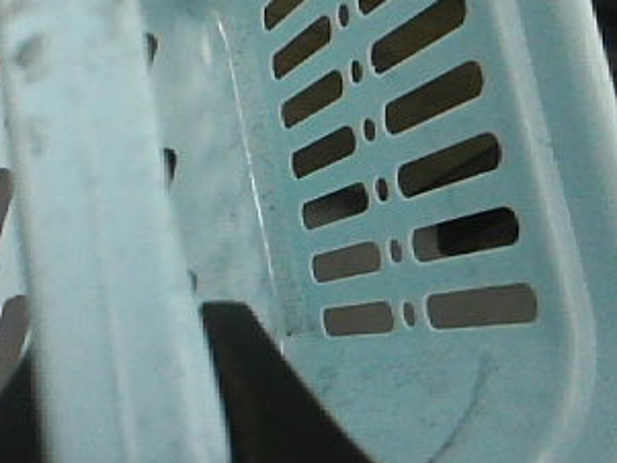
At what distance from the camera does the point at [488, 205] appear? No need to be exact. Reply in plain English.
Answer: 252mm.
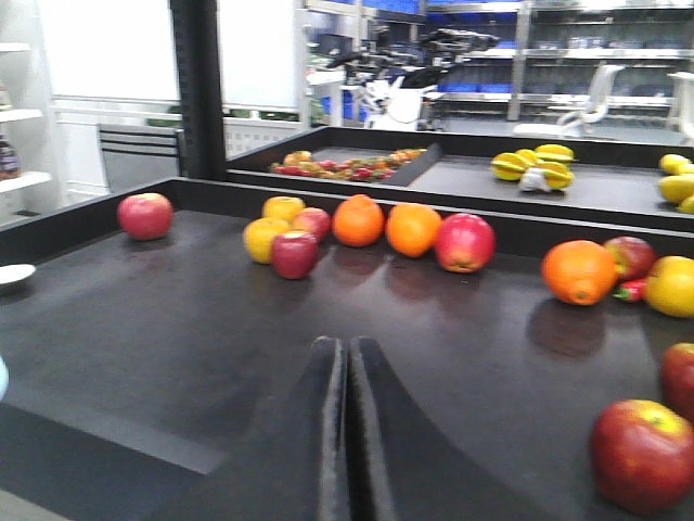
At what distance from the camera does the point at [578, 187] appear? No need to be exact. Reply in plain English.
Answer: 1369mm.
